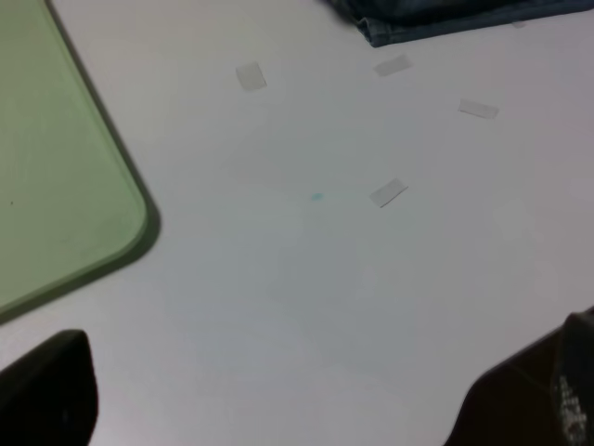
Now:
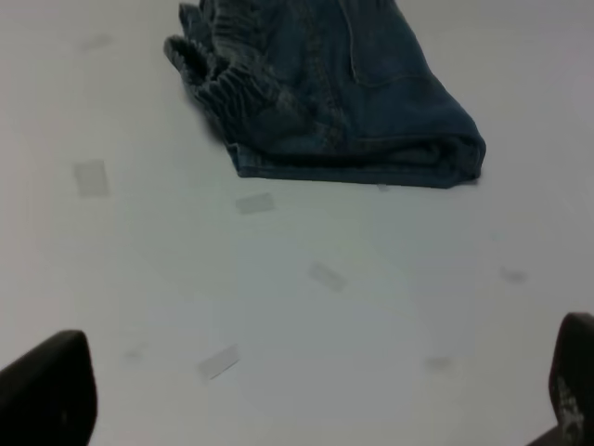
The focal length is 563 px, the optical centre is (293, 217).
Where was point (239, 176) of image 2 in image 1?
[373, 46]
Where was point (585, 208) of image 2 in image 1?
out of view
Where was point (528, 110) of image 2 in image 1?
out of view
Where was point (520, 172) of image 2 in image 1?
out of view
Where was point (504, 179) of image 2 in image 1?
out of view
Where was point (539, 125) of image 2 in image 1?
out of view
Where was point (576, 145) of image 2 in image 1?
out of view
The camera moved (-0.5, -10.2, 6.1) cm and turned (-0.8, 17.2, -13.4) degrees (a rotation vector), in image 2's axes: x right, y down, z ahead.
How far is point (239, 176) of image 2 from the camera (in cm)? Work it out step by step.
In image 1: (373, 46)
Lens distortion: small
With the camera's turn undone = (373, 46) rotated by (0.8, -17.2, 13.4) degrees = (243, 42)
Disparity in y = 42 − 176 = -134 px
Pixels from centre = 42 − 217 = -175 px
Depth = (focal length × move down − pixels from centre × move ahead) ÷ disparity = (563 × (-10.2) − (-175) × 6.1) ÷ (-134) = (-5742.6 − (-1067.5)) ÷ (-134) = -4675.1 ÷ (-134) = 34.9 cm
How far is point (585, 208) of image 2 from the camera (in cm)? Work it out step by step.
In image 1: out of view, so can't triangulate
Depth by eye ≈ 40.6 cm
